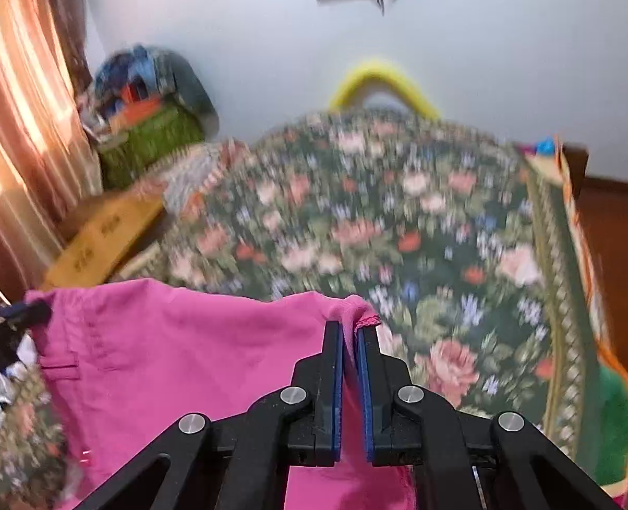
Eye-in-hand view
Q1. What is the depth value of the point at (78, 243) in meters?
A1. 0.807 m

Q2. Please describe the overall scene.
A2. A black two-fingered gripper is positioned at a piece of pink fabric in an indoor room. Behind the fabric lies a broad surface draped with a floral-patterned cover, with a shiny curtain and a heap of assorted items to the left. A pale wall forms the background.

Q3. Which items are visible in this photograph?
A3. The photograph shows a black gripper, a pink garment, a floral cover, a curtain, a curved yellow object, a flat yellowish-brown object and a pile of assorted items against a pale wall.

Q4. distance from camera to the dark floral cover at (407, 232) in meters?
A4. 0.388 m

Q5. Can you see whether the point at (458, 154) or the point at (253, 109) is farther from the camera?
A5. the point at (253, 109)

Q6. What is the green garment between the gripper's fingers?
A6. The fabric between the gripper's fingers is pink rather than green, and it appears to be a piece of clothing.

